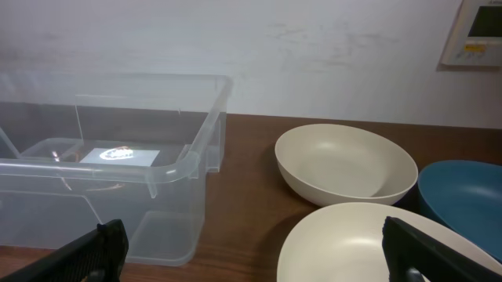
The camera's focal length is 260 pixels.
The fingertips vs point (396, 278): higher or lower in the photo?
higher
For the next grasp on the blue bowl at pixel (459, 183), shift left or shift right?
right
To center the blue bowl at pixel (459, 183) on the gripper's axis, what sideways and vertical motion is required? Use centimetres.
right: 30.3; down: 13.8
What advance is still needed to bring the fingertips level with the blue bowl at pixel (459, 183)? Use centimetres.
23.6
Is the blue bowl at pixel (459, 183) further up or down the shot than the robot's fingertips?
up
